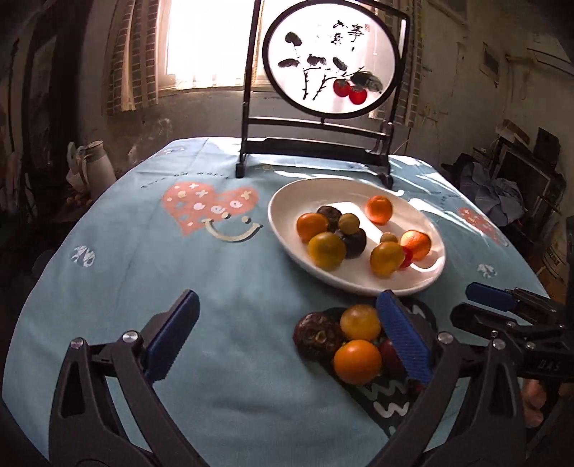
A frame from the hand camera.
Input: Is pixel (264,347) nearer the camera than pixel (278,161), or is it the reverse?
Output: pixel (264,347)
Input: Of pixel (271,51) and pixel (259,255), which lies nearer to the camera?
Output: pixel (259,255)
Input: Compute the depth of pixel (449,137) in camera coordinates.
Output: about 1038 mm
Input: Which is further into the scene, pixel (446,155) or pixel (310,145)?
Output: pixel (446,155)
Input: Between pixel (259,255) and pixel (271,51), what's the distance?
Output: about 425 mm
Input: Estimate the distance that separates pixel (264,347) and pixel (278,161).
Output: about 421 mm
